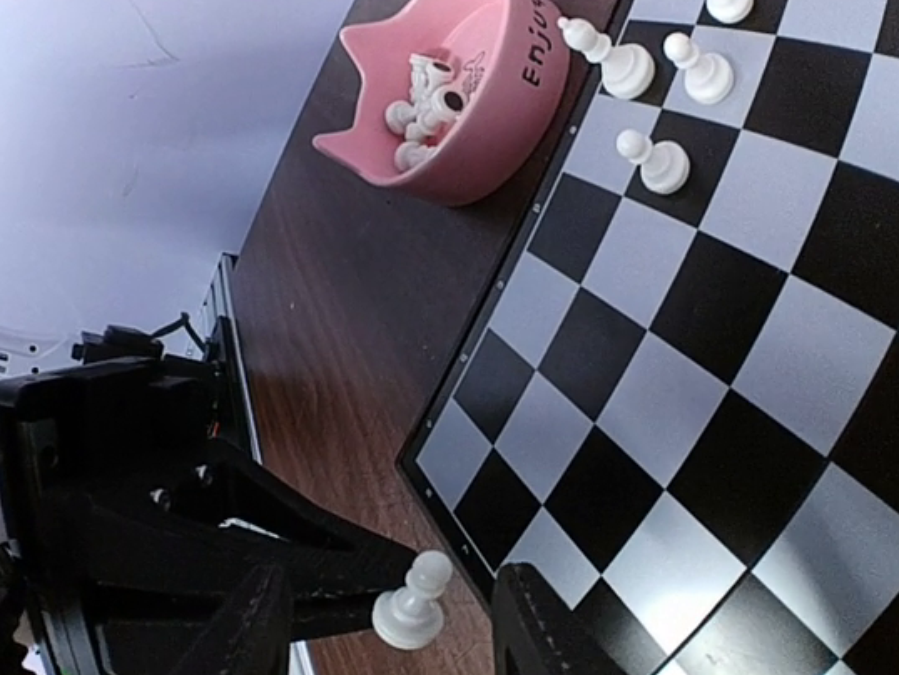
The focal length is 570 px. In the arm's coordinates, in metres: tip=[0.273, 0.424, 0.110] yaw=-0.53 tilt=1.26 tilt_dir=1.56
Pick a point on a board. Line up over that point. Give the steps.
Board: at (665, 421)
Where the gripper would land: (640, 576)
Error right in the picture ≈ 0.016 m
Error up in the picture ≈ 0.040 m
Picture right, in the arm's axes = (cos(yaw), sin(yaw)) = (cos(-0.53), sin(-0.53)) = (0.863, -0.506)
Picture up, in the arm's axes = (-sin(yaw), cos(yaw)) = (0.506, 0.863)
Move = error right × picture right + error up × picture up = 0.016 × (0.863, -0.506) + 0.040 × (0.506, 0.863) = (0.034, 0.026) m
Target = tip + move = (0.273, 0.424) + (0.034, 0.026) = (0.307, 0.450) m
Distance to move = √(0.034² + 0.026²) = 0.043 m
Already lined up (within 0.02 m)? 0.043 ≥ 0.02, so no
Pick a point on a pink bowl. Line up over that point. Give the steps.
Pink bowl: at (477, 19)
Where the gripper would land: (640, 576)
Error right in the picture ≈ -0.018 m
Error up in the picture ≈ 0.272 m
Picture right, in the arm's axes = (cos(yaw), sin(yaw)) = (cos(-0.53), sin(-0.53)) = (0.863, -0.506)
Picture up, in the arm's axes = (-sin(yaw), cos(yaw)) = (0.506, 0.863)
Move = error right × picture right + error up × picture up = -0.018 × (0.863, -0.506) + 0.272 × (0.506, 0.863) = (0.122, 0.244) m
Target = tip + move = (0.273, 0.424) + (0.122, 0.244) = (0.395, 0.668) m
Distance to move = √(0.122² + 0.244²) = 0.273 m
Already lined up (within 0.02 m)? 0.273 ≥ 0.02, so no
